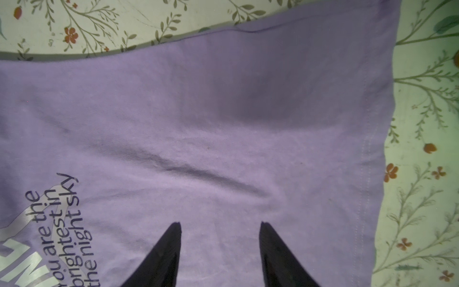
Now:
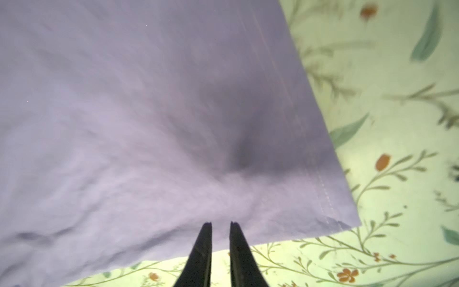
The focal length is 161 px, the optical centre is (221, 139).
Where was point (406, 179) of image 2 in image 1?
out of view
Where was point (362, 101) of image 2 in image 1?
out of view
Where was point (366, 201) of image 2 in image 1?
out of view
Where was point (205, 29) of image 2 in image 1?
[339, 272]
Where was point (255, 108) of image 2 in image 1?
out of view
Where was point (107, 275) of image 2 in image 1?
out of view
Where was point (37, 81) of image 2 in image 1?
[221, 249]
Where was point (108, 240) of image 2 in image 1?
out of view
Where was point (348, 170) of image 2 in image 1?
out of view
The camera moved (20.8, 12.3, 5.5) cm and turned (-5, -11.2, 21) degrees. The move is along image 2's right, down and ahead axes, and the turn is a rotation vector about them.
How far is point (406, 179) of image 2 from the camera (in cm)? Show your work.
Same point in image 1: out of view, so can't triangulate
Depth ≈ 10.7 cm
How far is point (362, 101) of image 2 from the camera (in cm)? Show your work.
Same point in image 1: out of view, so can't triangulate
Depth ≈ 9.8 cm
